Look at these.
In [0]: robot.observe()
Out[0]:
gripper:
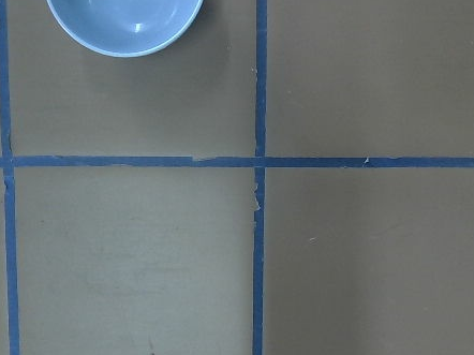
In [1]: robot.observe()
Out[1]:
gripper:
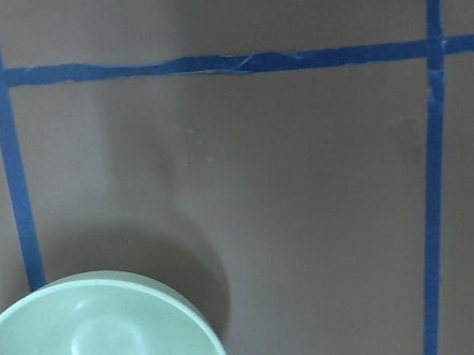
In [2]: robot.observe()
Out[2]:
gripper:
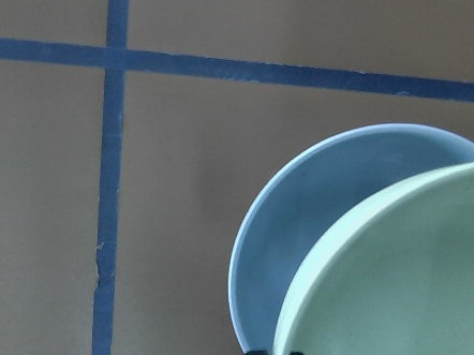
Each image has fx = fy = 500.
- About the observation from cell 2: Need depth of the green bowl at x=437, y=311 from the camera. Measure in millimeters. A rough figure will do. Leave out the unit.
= 184
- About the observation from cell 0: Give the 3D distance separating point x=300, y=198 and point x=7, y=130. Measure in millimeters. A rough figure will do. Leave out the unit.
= 287
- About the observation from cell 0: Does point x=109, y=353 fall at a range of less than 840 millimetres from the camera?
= Yes.
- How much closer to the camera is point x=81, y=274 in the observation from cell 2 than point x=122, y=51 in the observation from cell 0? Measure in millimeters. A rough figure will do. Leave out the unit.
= 172
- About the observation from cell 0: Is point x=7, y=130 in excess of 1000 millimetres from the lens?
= No.
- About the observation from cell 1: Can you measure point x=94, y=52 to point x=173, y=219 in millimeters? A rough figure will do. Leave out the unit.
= 101
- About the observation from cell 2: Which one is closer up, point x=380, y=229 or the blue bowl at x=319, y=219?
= point x=380, y=229
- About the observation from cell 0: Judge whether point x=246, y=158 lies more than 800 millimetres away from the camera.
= No.
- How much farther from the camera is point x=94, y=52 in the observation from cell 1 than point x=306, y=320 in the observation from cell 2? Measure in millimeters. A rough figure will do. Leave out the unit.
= 92
